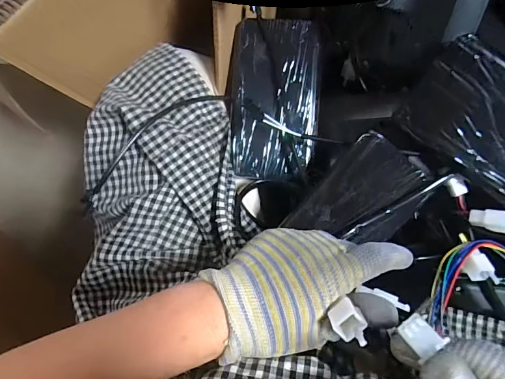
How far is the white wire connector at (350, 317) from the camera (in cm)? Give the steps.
Opposite edges: (332, 305), (366, 344)
Actual span ≈ 3.1 cm
Span in pixels = √((366 − 332)² + (344 − 305)²) = 52 px
Focal length ≈ 390 px
Depth = focal length × actual span ÷ span in pixels = 390 × 3.1 ÷ 52 = 23.2 cm
